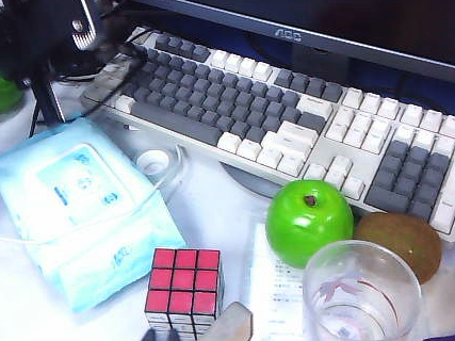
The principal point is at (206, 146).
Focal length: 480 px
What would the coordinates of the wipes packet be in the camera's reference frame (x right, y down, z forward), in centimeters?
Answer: [-13.3, 4.5, 48.6]
